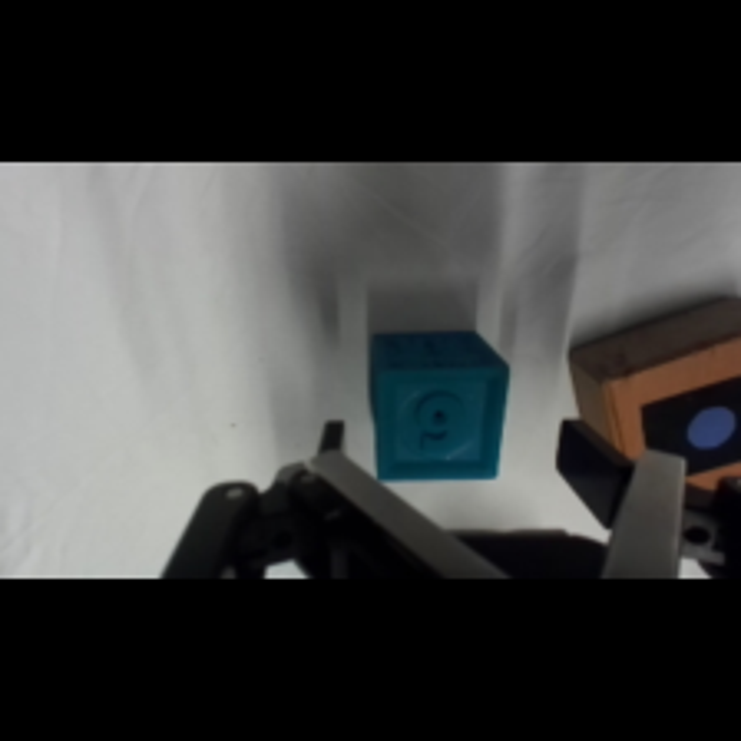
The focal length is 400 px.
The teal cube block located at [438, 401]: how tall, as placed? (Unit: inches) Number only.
1.9
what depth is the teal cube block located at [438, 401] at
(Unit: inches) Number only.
6.8
